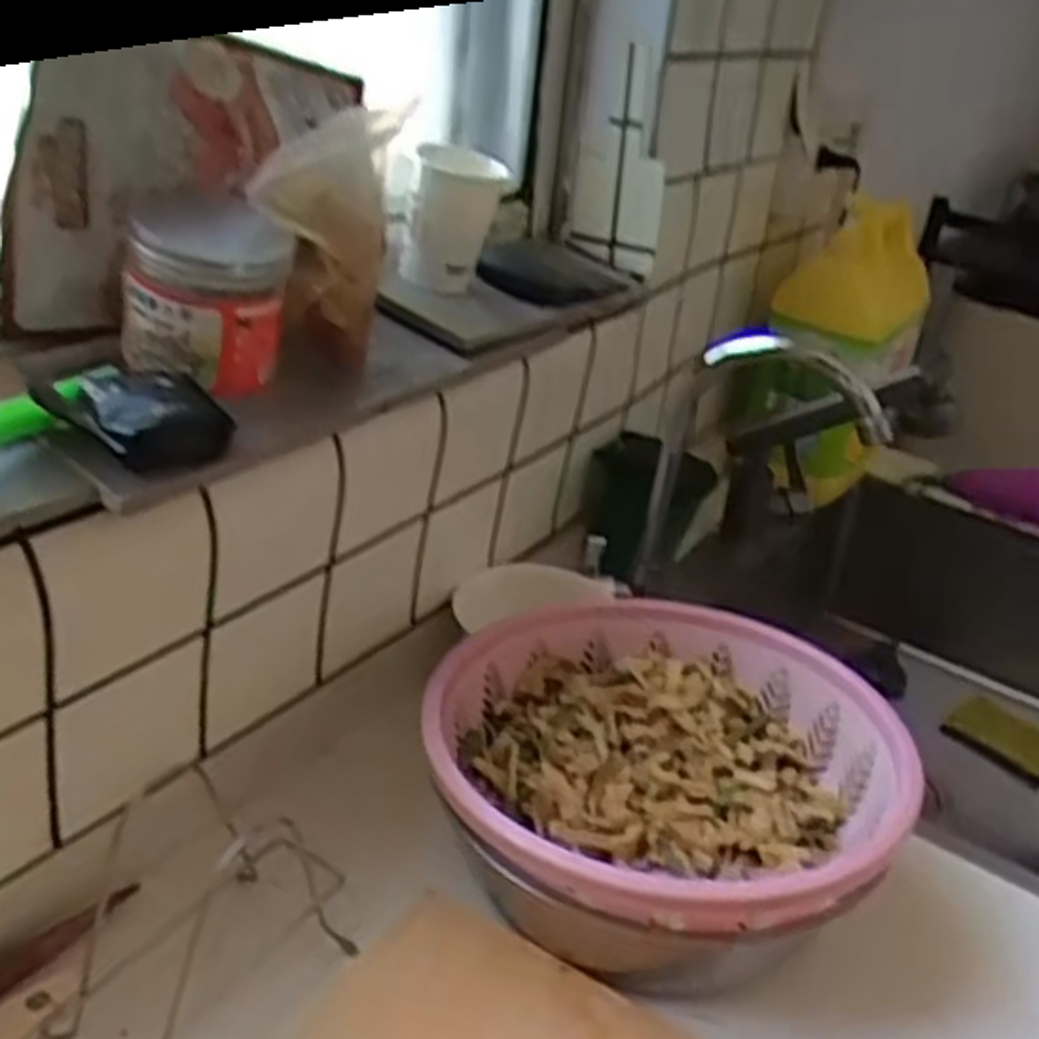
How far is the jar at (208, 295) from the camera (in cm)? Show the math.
Opposite edges: (217, 195), (217, 396)
Physical size ~ 10.8 cm
Apparent size = 396 - 195 = 201 px
Focal length ~ 1080 px
Depth = focal length * physical size / apparent size = 1080 * 10.8 / 201 = 58.0 cm
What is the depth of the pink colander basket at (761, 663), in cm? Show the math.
Opposite edges: (422, 707), (919, 814)
Physical size ~ 30.9 cm
Apparent size = sqrt((919 - 422)**2 + (814 - 707)**2) = 508 px
Depth = focal length * physical size / apparent size = 1080 * 30.9 / 508 = 65.7 cm
